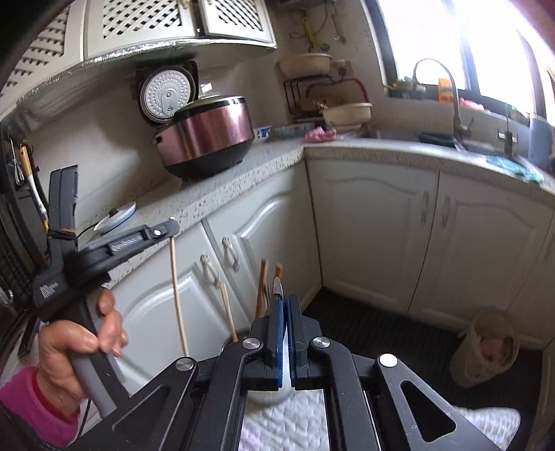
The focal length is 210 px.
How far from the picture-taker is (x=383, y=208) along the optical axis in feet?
2.106

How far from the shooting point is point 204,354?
1.777 feet

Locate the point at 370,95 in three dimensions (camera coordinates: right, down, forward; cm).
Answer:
(47.9, -78.8, 84.1)

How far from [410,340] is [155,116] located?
1363 millimetres

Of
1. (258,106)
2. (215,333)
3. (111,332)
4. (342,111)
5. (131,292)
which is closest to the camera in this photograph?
(111,332)

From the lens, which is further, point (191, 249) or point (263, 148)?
point (263, 148)

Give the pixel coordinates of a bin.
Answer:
[486,347]

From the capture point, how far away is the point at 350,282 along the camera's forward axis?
0.953 meters

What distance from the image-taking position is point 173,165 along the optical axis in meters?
0.539

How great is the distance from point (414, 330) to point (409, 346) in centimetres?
8.9

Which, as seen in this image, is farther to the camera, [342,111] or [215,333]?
[342,111]

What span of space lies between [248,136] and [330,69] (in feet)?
2.658

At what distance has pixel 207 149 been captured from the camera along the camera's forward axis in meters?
0.491

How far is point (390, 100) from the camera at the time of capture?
2.617 feet

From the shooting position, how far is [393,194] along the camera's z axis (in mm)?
590

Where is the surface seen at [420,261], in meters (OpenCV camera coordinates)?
(0.508, 0.055, 0.650)

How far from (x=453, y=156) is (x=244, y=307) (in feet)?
2.492

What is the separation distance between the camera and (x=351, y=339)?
0.857m
